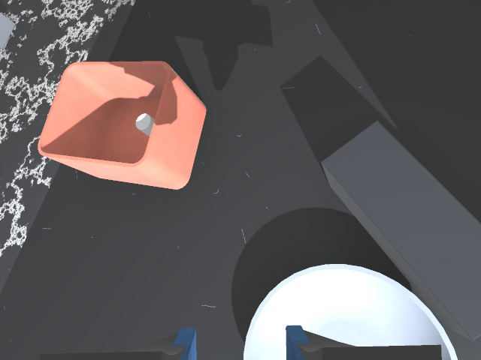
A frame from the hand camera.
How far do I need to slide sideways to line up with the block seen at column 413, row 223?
Right 9 cm.

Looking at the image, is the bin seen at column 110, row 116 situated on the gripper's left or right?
Left.

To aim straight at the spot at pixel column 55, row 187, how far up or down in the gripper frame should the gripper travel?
Up 6 cm.

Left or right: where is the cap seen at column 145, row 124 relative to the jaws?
Left.

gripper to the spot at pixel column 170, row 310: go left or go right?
Left.

